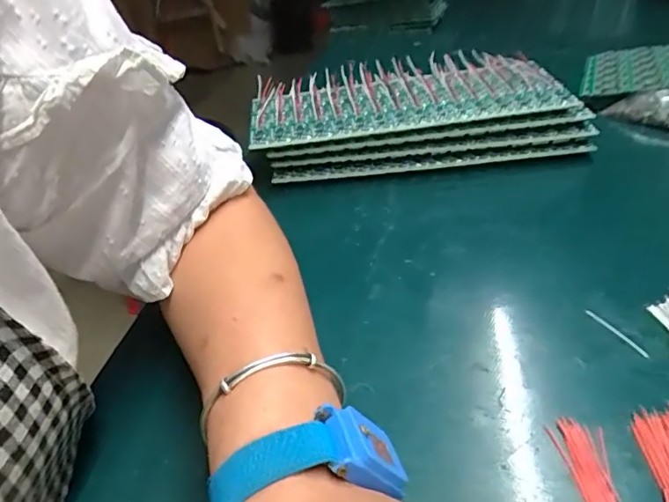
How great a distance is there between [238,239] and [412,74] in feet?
1.278

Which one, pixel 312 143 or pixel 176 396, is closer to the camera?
pixel 176 396

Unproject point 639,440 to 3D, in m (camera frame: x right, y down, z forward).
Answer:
(0.148, 0.092, 0.241)

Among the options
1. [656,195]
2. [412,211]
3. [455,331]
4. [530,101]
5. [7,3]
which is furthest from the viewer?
[656,195]

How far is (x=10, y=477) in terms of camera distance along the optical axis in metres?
0.179

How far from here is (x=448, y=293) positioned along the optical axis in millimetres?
350

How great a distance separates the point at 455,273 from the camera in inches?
14.66

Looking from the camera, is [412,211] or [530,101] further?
[530,101]

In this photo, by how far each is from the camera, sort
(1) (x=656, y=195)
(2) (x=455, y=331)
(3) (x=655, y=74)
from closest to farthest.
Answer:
(2) (x=455, y=331) < (1) (x=656, y=195) < (3) (x=655, y=74)

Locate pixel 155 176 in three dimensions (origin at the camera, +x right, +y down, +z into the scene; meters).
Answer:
(-0.091, -0.038, 0.252)

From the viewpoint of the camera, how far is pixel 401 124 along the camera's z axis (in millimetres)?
477

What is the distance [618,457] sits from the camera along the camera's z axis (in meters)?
0.237

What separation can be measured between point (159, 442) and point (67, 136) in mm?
166

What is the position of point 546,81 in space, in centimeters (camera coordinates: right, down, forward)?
(22.8, -18.2, 53.5)

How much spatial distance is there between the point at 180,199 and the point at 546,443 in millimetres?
222

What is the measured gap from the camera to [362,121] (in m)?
0.484

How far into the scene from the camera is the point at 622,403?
260mm

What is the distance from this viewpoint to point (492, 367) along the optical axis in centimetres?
28.9

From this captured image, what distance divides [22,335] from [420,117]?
395mm

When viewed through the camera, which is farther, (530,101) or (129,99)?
(530,101)

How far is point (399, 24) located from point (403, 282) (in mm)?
990

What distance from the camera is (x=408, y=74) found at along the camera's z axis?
0.571 meters

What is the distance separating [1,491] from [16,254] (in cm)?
8.4
